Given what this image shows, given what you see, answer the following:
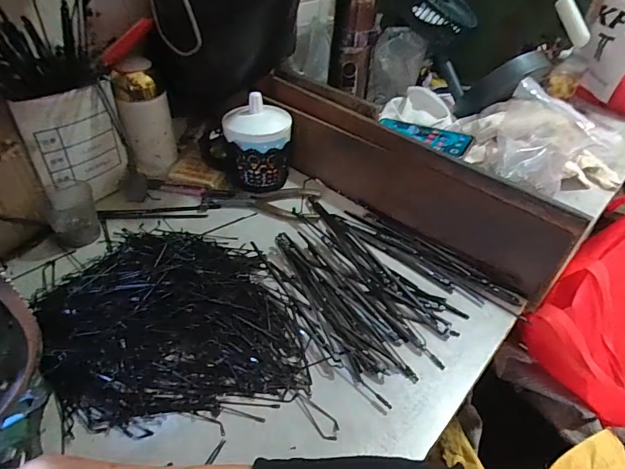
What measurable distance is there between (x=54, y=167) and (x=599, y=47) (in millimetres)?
1028

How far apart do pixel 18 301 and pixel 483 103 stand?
0.71 meters

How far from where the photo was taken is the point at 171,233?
0.54m

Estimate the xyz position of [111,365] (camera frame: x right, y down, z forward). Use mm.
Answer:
(-187, 123, 384)

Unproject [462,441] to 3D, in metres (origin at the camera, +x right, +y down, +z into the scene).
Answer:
(0.210, 0.289, 0.575)

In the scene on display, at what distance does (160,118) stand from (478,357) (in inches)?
20.53

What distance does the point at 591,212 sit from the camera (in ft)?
2.08

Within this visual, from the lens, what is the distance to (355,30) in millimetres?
617

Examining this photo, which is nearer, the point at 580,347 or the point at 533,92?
the point at 580,347

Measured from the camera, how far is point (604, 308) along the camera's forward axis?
55.7cm

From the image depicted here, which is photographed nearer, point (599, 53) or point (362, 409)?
point (362, 409)

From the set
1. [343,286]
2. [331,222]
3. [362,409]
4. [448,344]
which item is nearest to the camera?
[362,409]

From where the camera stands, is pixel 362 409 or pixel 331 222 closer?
pixel 362 409

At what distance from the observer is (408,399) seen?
0.38 meters

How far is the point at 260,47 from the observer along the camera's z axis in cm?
57.2

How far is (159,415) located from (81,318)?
14.1 centimetres

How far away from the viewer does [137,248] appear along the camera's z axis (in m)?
0.51

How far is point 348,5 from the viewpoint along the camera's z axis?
23.71 inches

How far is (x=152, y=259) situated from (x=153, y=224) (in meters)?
0.09

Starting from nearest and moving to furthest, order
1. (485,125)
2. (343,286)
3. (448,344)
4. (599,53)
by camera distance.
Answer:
1. (448,344)
2. (343,286)
3. (485,125)
4. (599,53)

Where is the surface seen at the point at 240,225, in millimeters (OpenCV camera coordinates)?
(-99, -12, 563)

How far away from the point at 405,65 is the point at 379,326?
55.1 centimetres

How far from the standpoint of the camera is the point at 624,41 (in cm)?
82.3
